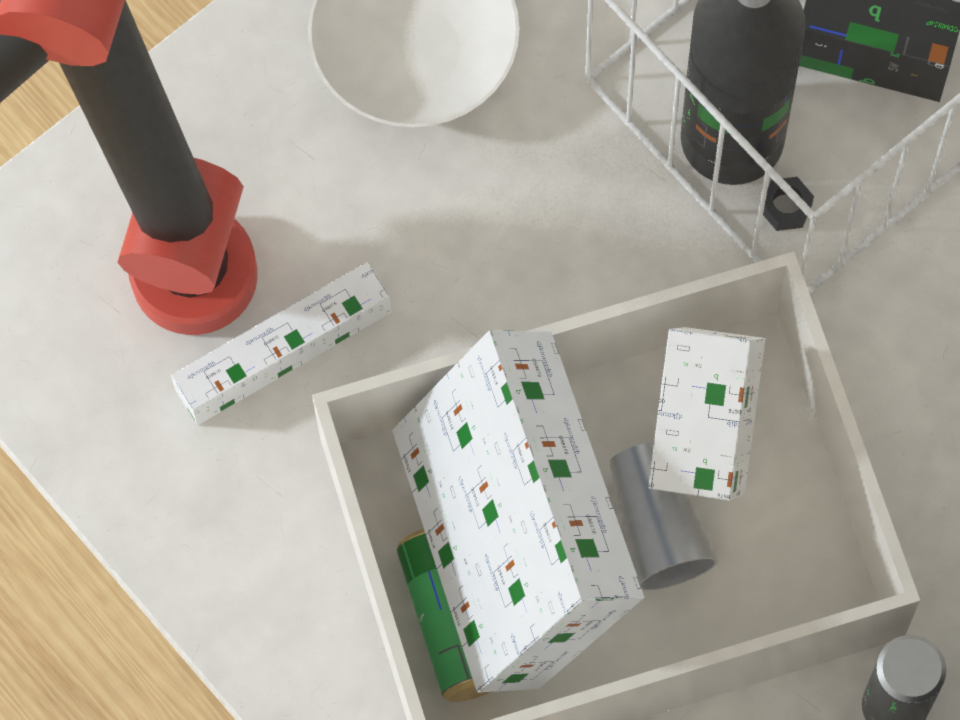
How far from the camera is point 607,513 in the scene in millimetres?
2648

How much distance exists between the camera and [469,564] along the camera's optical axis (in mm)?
2705

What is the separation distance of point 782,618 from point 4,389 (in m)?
0.67

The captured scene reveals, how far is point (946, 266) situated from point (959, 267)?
0.035 feet

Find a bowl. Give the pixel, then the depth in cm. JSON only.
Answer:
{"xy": [413, 55], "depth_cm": 294.9}

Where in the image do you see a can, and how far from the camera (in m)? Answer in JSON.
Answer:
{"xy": [904, 680], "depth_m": 2.639}

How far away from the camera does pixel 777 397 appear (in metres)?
2.85

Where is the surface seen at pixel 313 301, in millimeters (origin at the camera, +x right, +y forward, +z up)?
(-136, 2841, 48)

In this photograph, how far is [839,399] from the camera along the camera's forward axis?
8.941ft

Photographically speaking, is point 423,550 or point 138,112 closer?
point 138,112

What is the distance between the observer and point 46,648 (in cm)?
367.0

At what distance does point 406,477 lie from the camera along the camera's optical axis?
2832mm

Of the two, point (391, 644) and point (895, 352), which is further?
point (895, 352)

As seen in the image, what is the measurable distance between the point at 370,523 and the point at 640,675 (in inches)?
11.34

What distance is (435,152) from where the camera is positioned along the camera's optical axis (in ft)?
9.60

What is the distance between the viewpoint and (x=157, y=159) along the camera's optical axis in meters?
2.58

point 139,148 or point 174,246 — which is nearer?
point 139,148

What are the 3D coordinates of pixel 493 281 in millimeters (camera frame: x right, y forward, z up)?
(11, 2888, 65)

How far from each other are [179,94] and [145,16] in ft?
3.20
